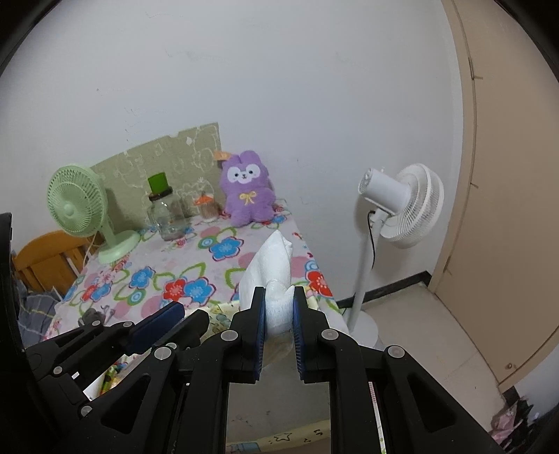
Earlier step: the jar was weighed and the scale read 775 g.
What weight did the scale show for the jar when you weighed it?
The scale showed 775 g.
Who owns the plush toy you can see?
Can't tell from the photo.
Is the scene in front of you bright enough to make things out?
Yes, the room is well lit and the main objects are easy to make out.
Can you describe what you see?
My black gripper is in front of a table with a flowered cloth holding a fan, a jar and a plush toy, with another fan standing on the floor by a pale wall.
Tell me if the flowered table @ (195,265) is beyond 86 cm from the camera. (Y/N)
N
